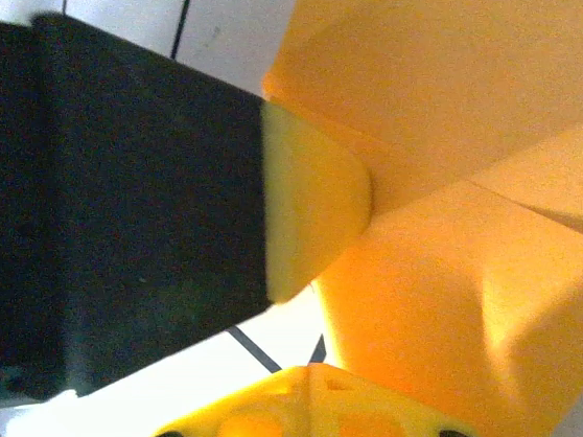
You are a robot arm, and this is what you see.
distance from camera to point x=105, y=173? Somewhere near 6.2 cm.
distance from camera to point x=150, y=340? Somewhere near 6.6 cm.
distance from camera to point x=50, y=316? Somewhere near 6.8 cm.
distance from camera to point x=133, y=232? Somewhere near 6.4 cm.
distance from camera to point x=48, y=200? Somewhere near 6.2 cm.
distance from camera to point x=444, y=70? Somewhere near 8.9 cm.
